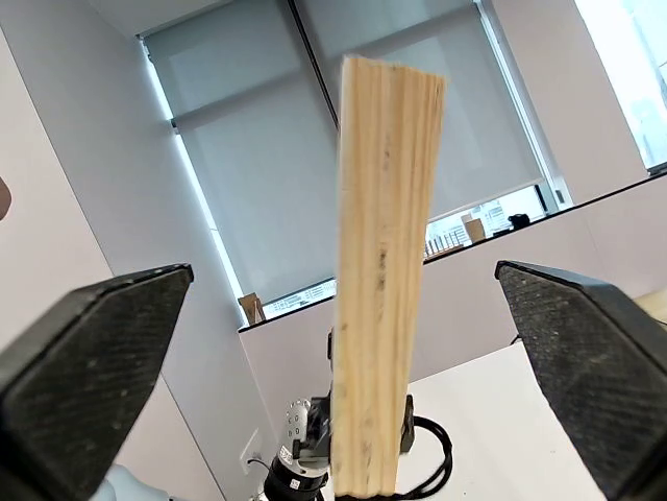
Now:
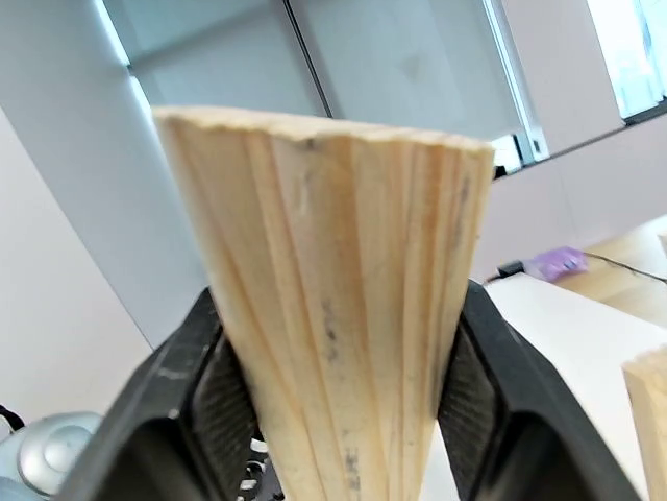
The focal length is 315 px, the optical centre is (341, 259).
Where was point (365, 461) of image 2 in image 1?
moved
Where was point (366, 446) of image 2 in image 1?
moved
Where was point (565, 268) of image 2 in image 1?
hidden
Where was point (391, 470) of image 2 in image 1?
moved
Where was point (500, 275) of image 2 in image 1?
hidden
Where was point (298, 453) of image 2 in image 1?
moved
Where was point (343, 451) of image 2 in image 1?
moved
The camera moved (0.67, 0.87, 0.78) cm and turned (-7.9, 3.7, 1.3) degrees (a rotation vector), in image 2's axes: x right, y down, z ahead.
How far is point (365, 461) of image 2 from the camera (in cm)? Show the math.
Match in image 1: it moved, so can't triangulate
Depth by eye ≈ 7.3 cm
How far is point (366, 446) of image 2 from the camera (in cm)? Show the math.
Match in image 1: it moved, so can't triangulate
Depth by eye ≈ 7.1 cm
